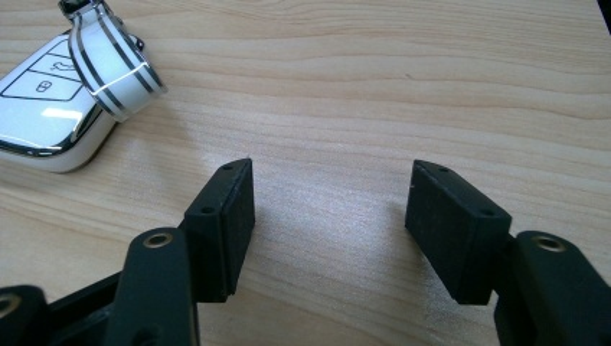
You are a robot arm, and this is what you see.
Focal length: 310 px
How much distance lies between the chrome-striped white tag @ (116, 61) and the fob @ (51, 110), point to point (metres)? about 0.044 m
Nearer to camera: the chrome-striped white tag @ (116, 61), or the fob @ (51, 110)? the chrome-striped white tag
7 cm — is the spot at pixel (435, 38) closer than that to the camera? nope
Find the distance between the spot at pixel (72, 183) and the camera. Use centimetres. about 11.5 cm
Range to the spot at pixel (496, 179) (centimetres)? about 11.7 cm
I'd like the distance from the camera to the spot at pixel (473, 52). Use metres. about 0.151 m
